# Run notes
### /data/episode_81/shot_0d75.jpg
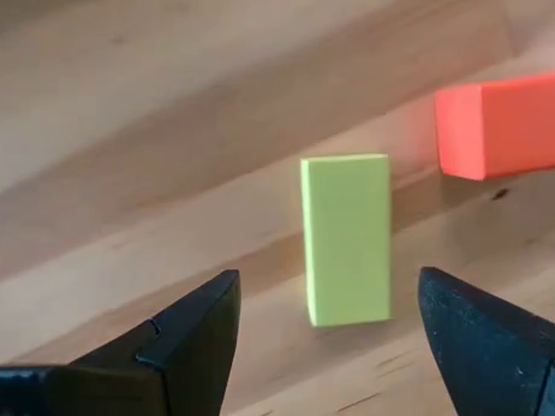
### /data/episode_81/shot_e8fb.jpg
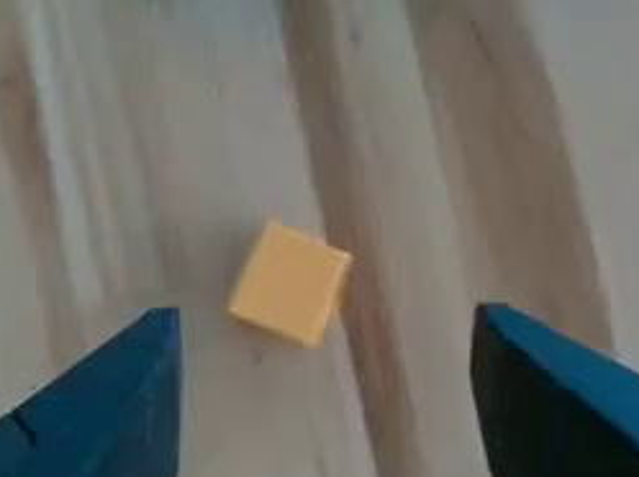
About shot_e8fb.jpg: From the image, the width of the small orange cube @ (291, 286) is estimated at 3.1 cm.
